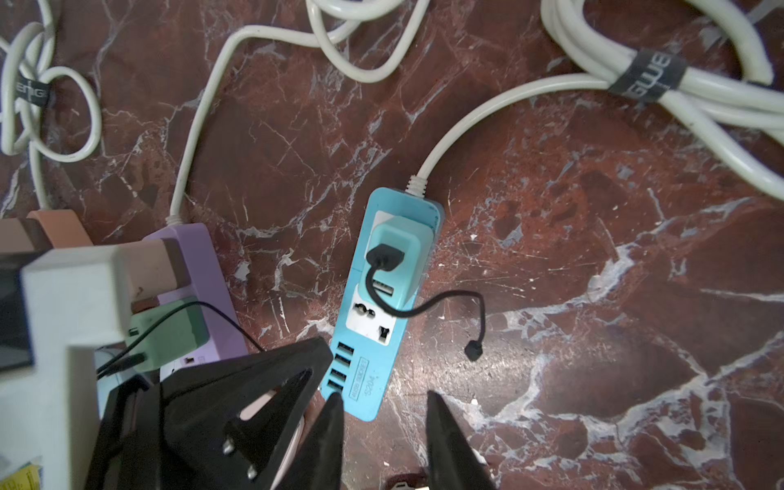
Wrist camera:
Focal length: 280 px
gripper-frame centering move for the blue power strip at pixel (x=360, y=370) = Left 1.7 cm and down 7.8 cm.
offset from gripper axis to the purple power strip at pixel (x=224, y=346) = Left 14.5 cm and down 10.0 cm.
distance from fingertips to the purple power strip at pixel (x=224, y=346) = 21.5 cm.
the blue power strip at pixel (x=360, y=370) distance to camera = 20.3 cm.
